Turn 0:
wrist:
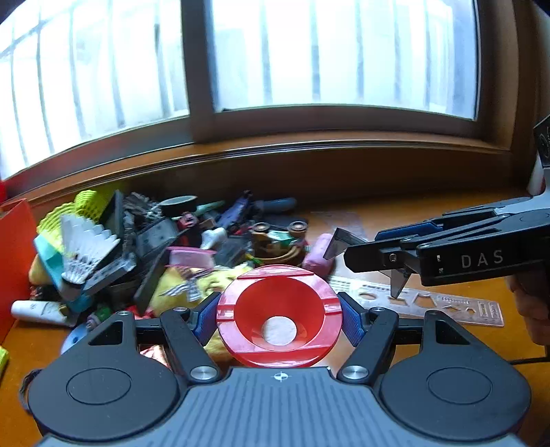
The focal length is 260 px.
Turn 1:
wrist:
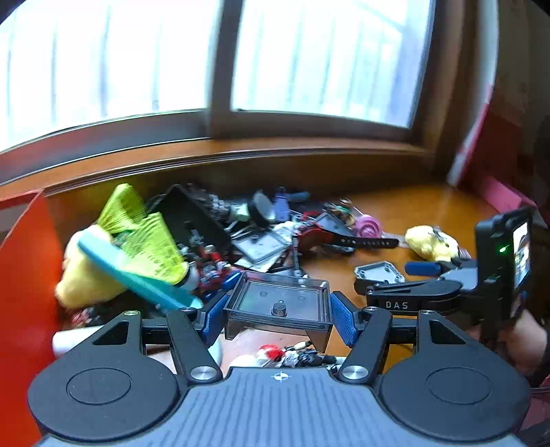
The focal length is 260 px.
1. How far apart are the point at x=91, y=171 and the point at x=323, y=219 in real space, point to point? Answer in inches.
13.4
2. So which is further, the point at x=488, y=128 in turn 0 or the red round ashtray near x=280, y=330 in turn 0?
point at x=488, y=128 in turn 0
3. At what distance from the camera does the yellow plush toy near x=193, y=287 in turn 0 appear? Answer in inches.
7.2
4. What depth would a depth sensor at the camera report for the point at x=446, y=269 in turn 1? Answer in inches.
9.8
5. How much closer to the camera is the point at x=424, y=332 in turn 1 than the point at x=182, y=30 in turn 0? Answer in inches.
8.7
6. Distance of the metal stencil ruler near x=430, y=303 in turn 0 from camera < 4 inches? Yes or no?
no
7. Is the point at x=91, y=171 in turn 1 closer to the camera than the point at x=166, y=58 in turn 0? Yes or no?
yes
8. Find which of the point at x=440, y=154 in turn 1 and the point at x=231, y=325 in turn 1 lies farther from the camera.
point at x=440, y=154 in turn 1
